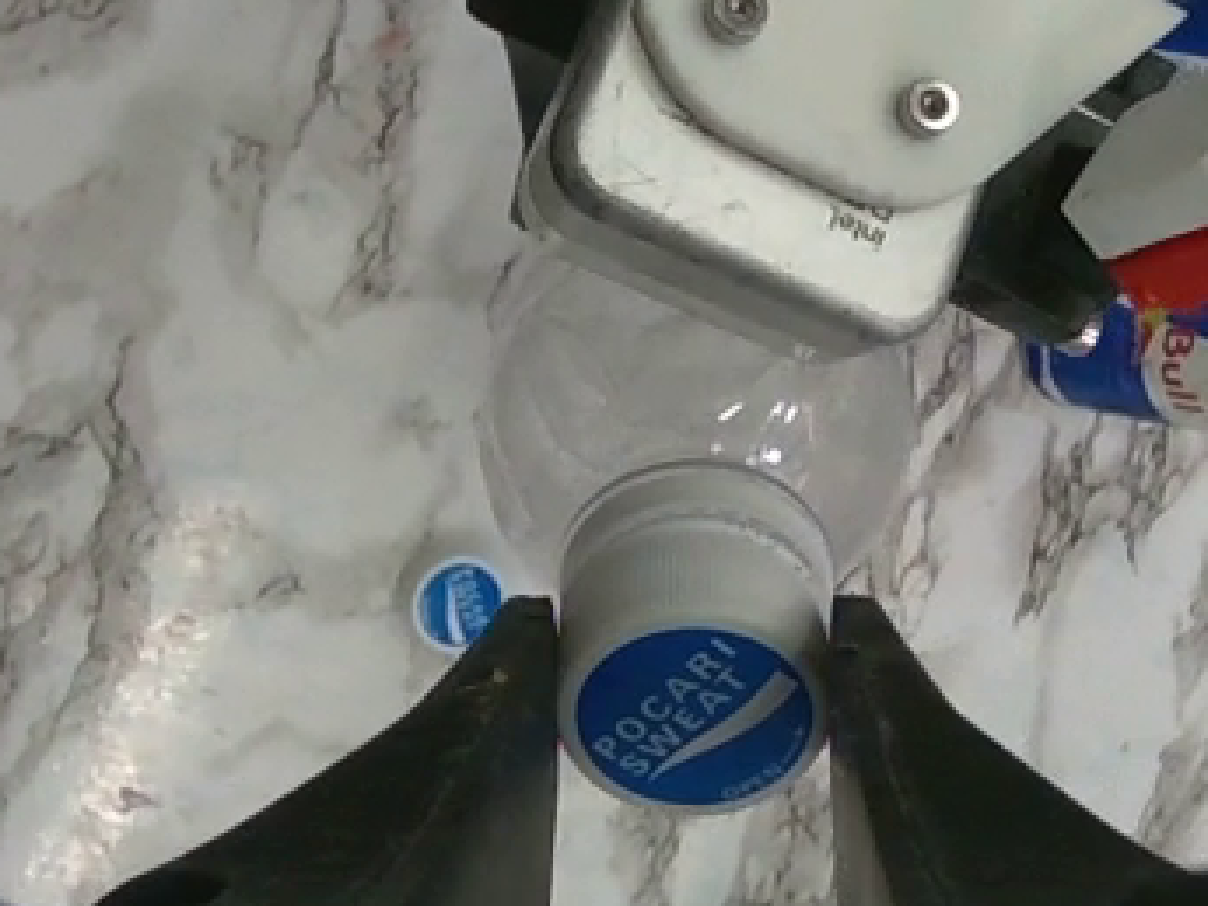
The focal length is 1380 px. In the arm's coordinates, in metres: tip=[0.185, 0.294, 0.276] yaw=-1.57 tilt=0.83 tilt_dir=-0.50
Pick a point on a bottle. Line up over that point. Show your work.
Bottle: at (688, 473)
Where the gripper would land: (698, 629)
Error right in the picture ≈ 0.001 m
Error up in the picture ≈ 0.016 m
Picture right, in the arm's axes = (cos(yaw), sin(yaw)) = (cos(-1.57), sin(-1.57)) = (0.001, -1.000)
Picture up, in the arm's axes = (-sin(yaw), cos(yaw)) = (1.000, 0.001)
Move = error right · picture right + error up · picture up = 0.001 · (0.001, -1.000) + 0.016 · (1.000, 0.001) = (0.016, -0.001) m
New position = tip + move = (0.185, 0.294) + (0.016, -0.001) = (0.201, 0.293) m
Distance to move = √(0.016² + (-0.001)²) = 0.016 m
Lined up to begin with (within 0.02 m)? 0.016 < 0.02, so yes
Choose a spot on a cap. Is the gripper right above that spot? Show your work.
Cap: at (695, 571)
Where the gripper would land: (698, 629)
Error right in the picture ≈ -0.004 m
Error up in the picture ≈ 0.009 m
Picture right, in the arm's axes = (cos(yaw), sin(yaw)) = (cos(-1.57), sin(-1.57)) = (0.001, -1.000)
Picture up, in the arm's axes = (-sin(yaw), cos(yaw)) = (1.000, 0.001)
Move = error right · picture right + error up · picture up = -0.004 · (0.001, -1.000) + 0.009 · (1.000, 0.001) = (0.009, 0.004) m
New position = tip + move = (0.185, 0.294) + (0.009, 0.004) = (0.194, 0.298) m
Distance to move = √(0.009² + 0.004²) = 0.010 m
Lined up (within 0.02 m)? 0.010 < 0.02, so yes
